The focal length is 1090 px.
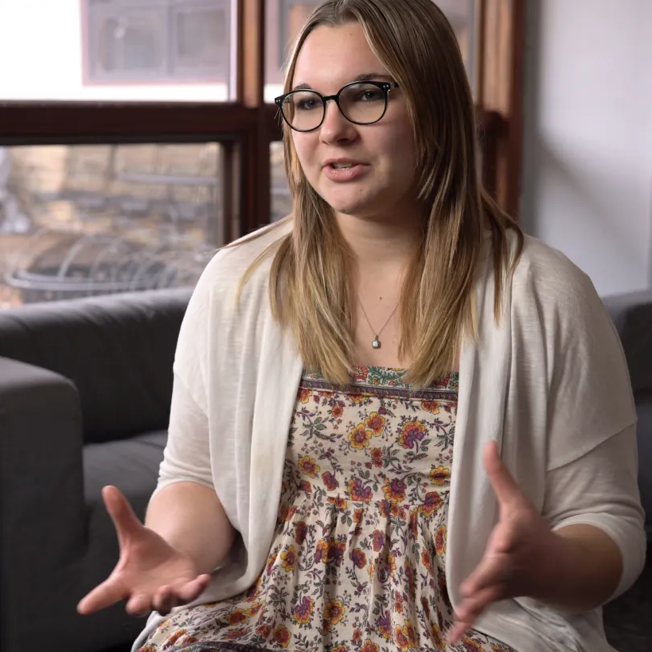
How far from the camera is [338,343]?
1331mm

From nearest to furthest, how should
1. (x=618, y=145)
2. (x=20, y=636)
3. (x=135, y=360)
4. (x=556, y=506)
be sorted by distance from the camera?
(x=556, y=506), (x=20, y=636), (x=135, y=360), (x=618, y=145)

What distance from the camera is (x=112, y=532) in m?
2.35

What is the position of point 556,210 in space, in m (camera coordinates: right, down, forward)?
(0.98, -0.49, 4.61)

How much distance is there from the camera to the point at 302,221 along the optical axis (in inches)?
55.3

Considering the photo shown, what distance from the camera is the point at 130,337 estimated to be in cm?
297

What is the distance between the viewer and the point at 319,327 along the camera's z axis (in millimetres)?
1332

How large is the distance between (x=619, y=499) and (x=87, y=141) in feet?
8.15

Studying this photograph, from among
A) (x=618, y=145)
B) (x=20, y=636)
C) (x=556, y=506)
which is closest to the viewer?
(x=556, y=506)

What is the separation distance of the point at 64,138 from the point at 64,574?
4.98 feet

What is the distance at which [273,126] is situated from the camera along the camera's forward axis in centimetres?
383

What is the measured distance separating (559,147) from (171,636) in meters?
3.68

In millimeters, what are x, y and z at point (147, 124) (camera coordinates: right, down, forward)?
(-573, -647, 3496)

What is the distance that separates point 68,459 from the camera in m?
2.24

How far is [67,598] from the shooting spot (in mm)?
2279

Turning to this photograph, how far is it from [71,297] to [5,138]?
55 cm

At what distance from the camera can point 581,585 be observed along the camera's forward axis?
1.19m

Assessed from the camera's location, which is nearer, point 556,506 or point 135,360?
point 556,506

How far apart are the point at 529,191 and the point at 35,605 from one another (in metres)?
3.08

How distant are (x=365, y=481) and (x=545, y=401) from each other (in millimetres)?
237

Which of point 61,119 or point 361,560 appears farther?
point 61,119

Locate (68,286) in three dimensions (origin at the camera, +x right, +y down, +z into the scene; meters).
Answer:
(-0.81, -0.13, 3.45)

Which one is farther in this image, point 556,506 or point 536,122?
point 536,122
